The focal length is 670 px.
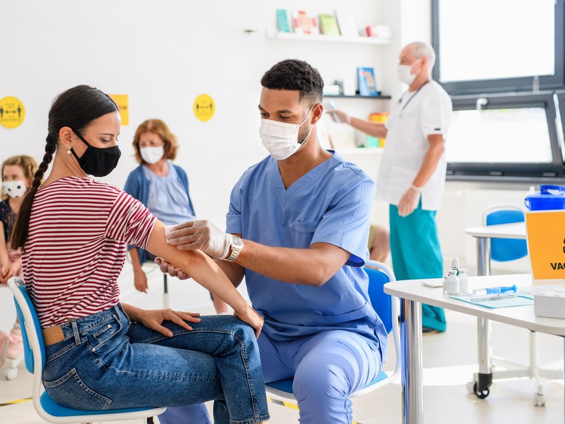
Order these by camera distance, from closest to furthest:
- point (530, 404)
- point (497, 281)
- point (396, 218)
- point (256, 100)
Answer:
point (497, 281) < point (530, 404) < point (396, 218) < point (256, 100)

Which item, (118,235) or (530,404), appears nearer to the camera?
(118,235)

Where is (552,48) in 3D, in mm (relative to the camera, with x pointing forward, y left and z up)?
(5113, -2054, 1240)

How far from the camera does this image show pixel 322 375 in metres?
1.61

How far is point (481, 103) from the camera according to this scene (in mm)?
5438

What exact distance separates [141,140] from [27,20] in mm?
1004

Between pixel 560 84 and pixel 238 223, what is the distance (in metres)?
3.89

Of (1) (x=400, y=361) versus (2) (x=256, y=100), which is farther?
(2) (x=256, y=100)

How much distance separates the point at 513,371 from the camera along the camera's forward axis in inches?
119

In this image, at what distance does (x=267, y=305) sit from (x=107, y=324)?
53 centimetres

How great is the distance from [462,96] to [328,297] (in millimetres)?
4143

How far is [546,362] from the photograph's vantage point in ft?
11.0

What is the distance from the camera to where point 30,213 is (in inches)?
61.3

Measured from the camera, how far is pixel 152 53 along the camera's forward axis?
447 cm

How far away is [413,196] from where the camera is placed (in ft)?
12.5

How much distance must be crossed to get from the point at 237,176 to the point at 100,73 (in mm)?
1200

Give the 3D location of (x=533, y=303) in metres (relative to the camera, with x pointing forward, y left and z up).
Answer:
(1.59, -0.59, -0.22)

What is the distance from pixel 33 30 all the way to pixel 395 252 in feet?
8.35

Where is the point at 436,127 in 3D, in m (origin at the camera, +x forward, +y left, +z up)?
(3.85, -0.88, 0.48)

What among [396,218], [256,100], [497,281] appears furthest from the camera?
[256,100]

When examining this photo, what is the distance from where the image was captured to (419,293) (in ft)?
5.60

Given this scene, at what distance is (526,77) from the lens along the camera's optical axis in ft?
17.3
